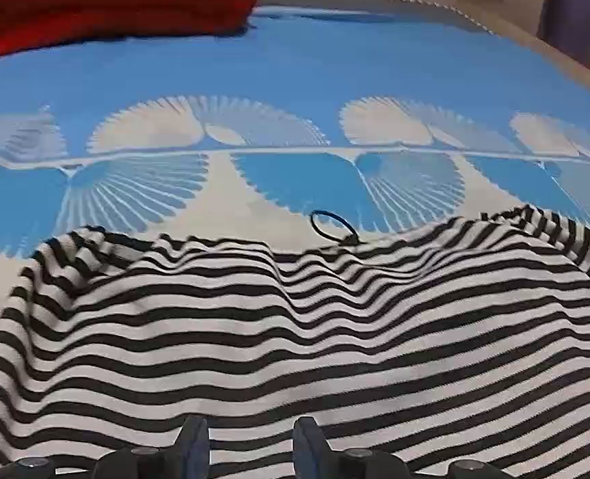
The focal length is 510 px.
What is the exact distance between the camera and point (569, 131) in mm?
804

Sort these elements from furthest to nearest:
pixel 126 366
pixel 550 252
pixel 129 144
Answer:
1. pixel 129 144
2. pixel 550 252
3. pixel 126 366

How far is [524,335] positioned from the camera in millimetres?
296

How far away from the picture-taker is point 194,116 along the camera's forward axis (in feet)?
1.994

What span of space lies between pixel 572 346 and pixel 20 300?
1.144ft

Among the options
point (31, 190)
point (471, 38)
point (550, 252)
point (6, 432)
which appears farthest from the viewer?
point (471, 38)

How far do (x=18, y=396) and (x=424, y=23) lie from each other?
1294 millimetres

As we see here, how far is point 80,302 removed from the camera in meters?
0.286

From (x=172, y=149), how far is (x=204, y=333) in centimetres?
31.2

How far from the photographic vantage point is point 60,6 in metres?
0.748

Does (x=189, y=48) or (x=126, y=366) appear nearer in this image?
(x=126, y=366)

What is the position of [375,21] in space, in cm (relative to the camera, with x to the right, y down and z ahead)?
(19.9, -52.8, 113.6)

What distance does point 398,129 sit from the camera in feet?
2.162

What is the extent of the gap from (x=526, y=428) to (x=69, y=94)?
2.160 feet

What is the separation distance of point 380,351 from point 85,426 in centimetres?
16.6

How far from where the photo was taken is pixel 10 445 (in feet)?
0.705

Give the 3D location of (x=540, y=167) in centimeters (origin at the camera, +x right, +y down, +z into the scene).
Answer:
(34.2, -10.8, 64.8)

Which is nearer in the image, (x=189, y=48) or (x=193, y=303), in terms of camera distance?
(x=193, y=303)

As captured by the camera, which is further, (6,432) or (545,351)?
(545,351)

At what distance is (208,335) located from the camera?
10.86 inches

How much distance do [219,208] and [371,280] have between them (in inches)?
7.34

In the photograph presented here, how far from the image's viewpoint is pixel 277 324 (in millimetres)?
286

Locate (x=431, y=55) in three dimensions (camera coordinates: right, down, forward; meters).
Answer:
(0.285, -0.388, 0.988)
